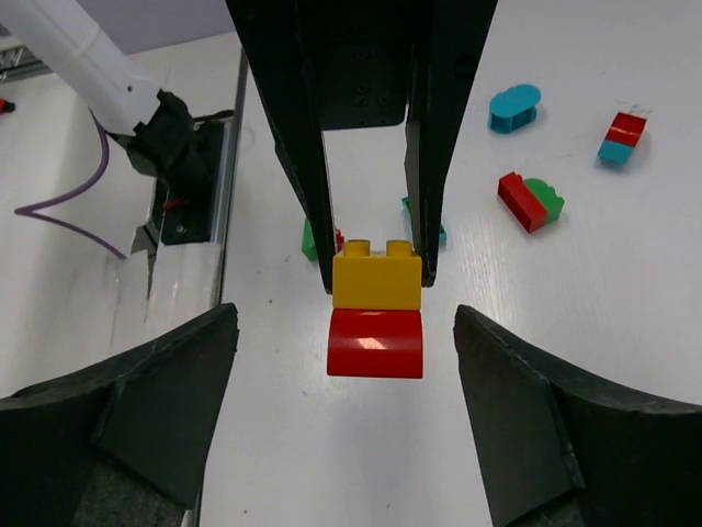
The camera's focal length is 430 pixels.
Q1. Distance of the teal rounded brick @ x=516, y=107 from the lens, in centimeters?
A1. 51.4

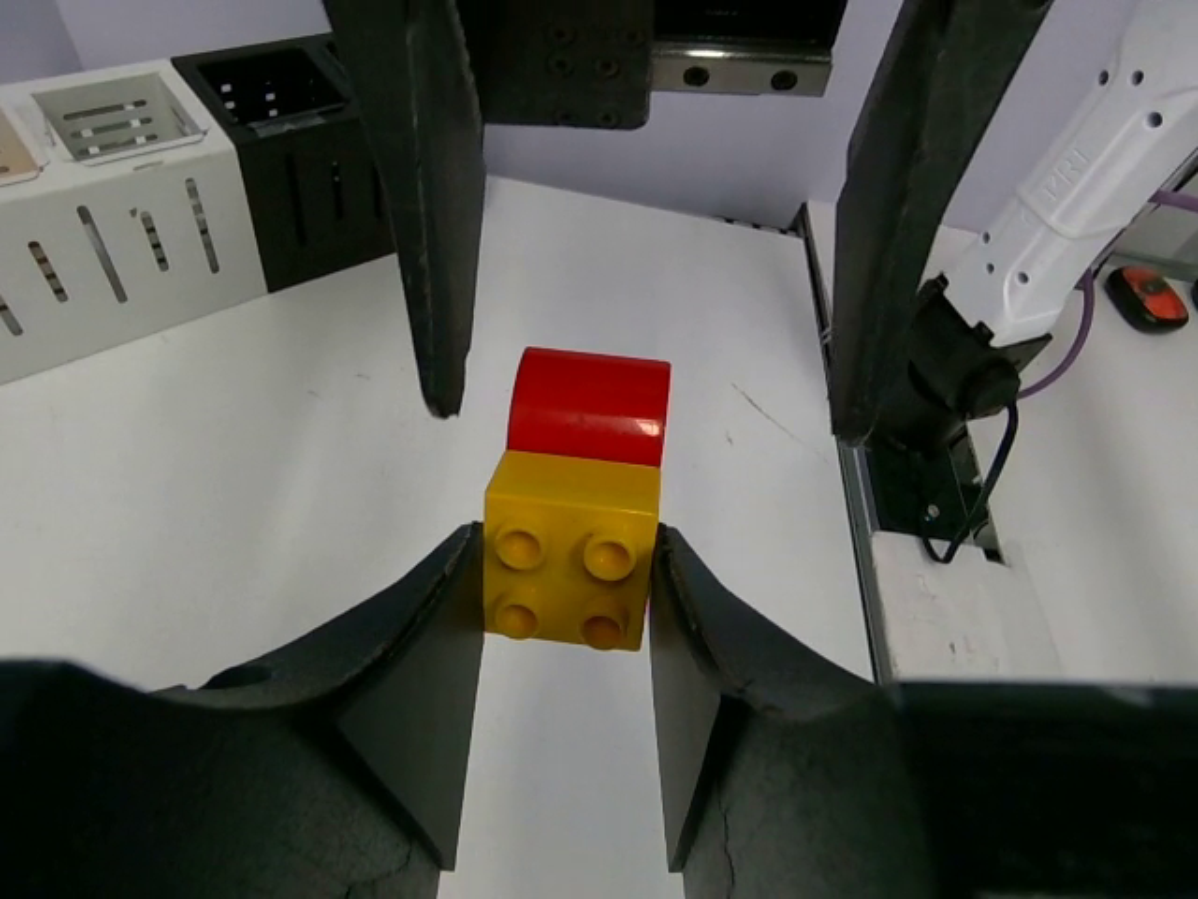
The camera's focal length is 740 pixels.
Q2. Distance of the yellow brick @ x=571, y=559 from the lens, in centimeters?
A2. 13.4

